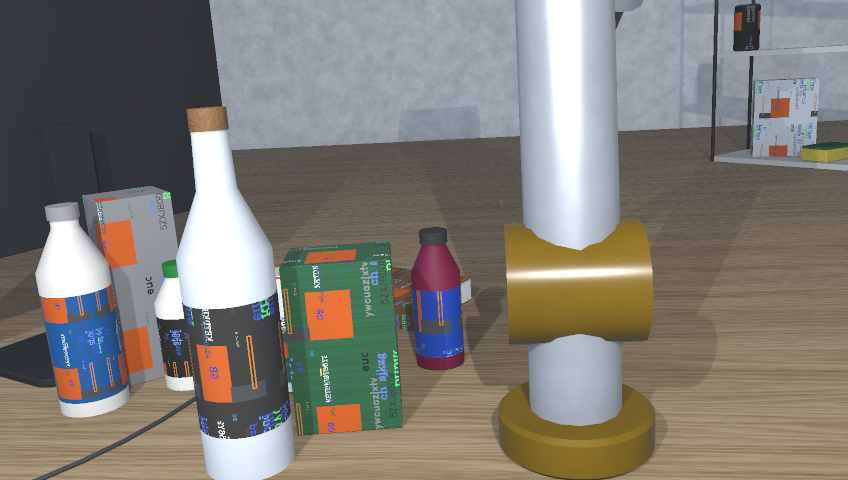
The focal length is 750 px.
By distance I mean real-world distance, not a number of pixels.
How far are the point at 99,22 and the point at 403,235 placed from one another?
0.696 m

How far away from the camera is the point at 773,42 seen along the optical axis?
2960 millimetres

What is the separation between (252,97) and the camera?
10.852ft

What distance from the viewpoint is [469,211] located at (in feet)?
5.431

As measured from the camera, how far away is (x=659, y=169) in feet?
6.772

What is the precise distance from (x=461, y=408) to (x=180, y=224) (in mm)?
1183

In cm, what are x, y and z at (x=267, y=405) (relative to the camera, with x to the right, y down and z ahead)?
(-12.7, 13.4, 60.6)

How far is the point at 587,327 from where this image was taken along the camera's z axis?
571 millimetres

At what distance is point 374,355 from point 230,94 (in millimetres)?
2872

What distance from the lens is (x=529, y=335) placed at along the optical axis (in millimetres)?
583

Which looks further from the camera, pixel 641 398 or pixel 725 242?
pixel 725 242

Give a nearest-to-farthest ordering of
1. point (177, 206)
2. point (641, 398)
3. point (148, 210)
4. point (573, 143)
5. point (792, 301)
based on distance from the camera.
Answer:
point (573, 143), point (641, 398), point (148, 210), point (792, 301), point (177, 206)

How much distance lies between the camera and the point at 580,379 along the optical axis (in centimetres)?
58.7

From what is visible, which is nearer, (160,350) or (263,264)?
(263,264)

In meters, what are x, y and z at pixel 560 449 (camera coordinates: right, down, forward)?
(0.105, 0.162, 0.576)

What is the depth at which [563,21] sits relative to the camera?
552mm

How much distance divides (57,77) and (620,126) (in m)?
2.573
